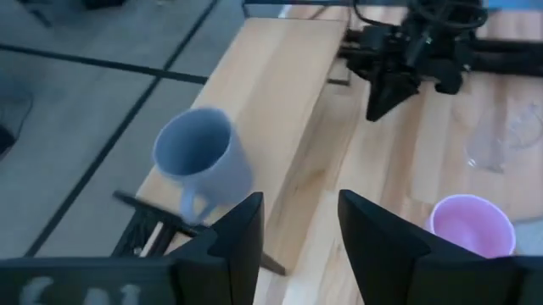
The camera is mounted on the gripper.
From the camera's viewpoint, should the pink mug @ x=468, y=221 be moved left or right to close the sideways gap to the blue-grey mug @ x=198, y=152?
A) left
B) right
Answer:
A
If a banner gradually covered the image from the bottom up, which of the pink mug @ x=468, y=221 or the blue-grey mug @ x=198, y=152 would be hidden first?
A) the blue-grey mug
B) the pink mug
Answer:
B
To grab the blue-grey mug @ x=198, y=152 from the side while staying clear of the pink mug @ x=468, y=221, approach from its left or right side, camera's view?
A) right
B) left
Answer:
B
If fog creeps into the image from the bottom edge, which of the pink mug @ x=468, y=221 or the blue-grey mug @ x=198, y=152 is swallowed first?
A) the blue-grey mug
B) the pink mug
Answer:
B
